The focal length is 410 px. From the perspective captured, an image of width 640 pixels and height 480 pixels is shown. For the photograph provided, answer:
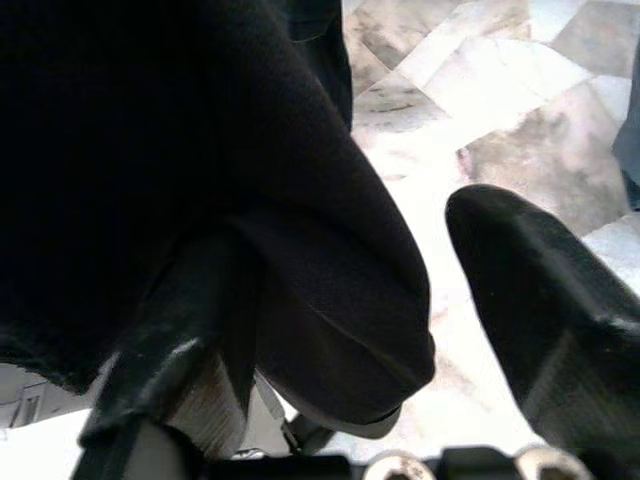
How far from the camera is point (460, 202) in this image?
0.088m

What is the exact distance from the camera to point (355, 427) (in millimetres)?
152

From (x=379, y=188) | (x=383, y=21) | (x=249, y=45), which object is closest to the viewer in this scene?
(x=249, y=45)

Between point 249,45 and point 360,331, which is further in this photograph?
point 360,331

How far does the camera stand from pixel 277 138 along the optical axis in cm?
7.0

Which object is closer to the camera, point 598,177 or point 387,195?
point 387,195

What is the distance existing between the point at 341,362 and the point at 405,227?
4.9 centimetres

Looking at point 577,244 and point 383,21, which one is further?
point 383,21

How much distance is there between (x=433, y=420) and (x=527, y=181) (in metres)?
0.476

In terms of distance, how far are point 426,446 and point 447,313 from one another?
21.2 cm

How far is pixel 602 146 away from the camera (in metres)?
0.765

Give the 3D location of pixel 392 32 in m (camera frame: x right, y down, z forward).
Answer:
(0.198, -0.554, 1.101)

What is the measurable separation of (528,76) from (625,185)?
32.8 centimetres

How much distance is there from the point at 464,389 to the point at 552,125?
560 millimetres

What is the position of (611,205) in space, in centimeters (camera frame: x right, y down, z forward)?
(51.3, -5.0, 70.5)

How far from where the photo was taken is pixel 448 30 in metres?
1.036

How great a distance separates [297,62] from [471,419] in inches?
25.80

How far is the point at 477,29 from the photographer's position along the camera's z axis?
3.305 feet

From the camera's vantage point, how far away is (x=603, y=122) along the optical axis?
78.9cm

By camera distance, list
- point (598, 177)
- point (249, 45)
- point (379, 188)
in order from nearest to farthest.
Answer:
point (249, 45), point (379, 188), point (598, 177)

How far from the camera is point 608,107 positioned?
0.801 meters

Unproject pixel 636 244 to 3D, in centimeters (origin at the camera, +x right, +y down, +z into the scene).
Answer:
(52.0, 1.7, 65.8)

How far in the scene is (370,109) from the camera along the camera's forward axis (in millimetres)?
978
